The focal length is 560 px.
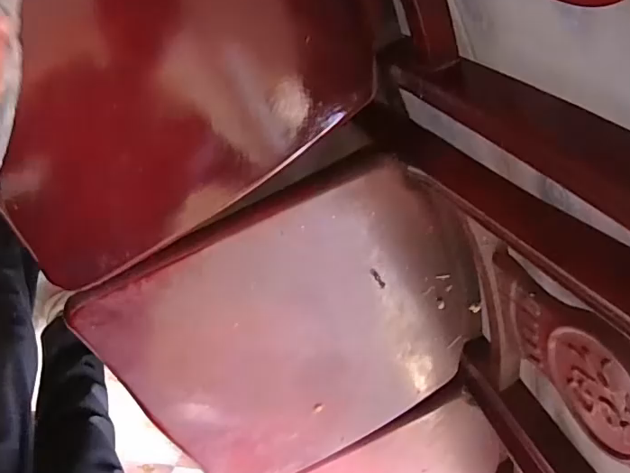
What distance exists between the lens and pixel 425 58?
0.442 meters

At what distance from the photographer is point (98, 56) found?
92.5cm

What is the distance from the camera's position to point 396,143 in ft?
1.955

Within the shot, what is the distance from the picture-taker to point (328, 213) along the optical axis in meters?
0.559

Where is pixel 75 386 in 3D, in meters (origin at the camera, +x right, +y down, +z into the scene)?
(-0.343, 0.237, 0.763)

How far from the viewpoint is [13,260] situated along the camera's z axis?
1.962 ft

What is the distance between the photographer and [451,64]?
0.446m

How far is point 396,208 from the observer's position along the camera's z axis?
585 mm

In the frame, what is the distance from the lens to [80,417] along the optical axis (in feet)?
2.284

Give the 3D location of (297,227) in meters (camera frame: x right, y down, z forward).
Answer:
(-0.017, -0.009, 0.553)

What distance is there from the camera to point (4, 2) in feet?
1.182
